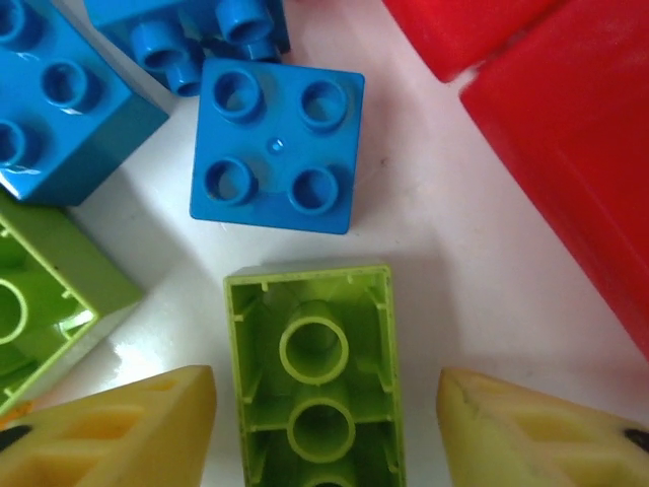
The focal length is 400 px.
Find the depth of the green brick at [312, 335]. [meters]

0.093 meters.

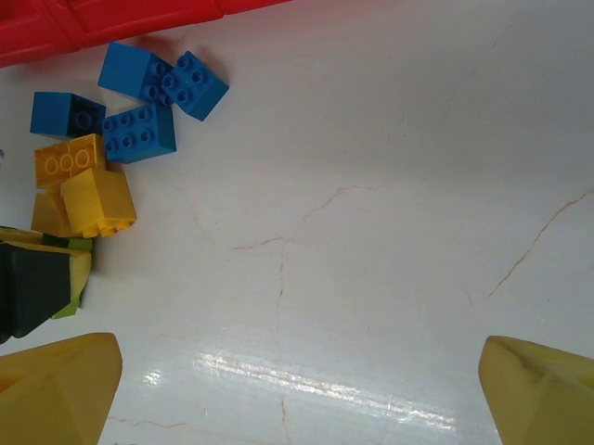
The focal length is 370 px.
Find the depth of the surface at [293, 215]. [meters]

0.238 meters.

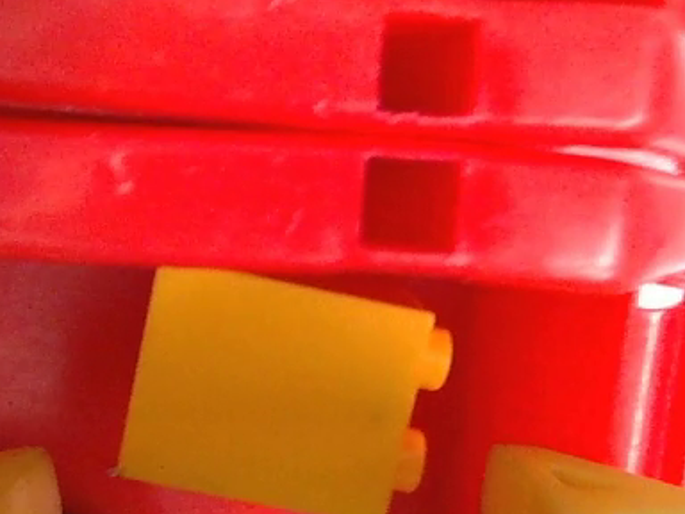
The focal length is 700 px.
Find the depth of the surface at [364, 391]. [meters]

0.086 meters.

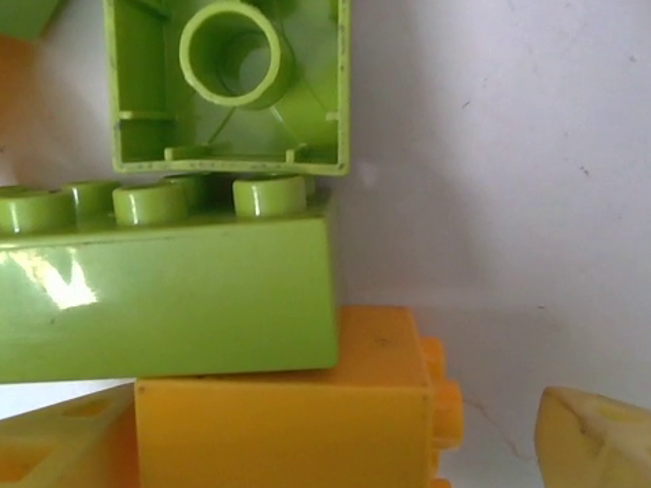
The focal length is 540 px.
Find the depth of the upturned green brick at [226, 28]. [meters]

0.077 meters.

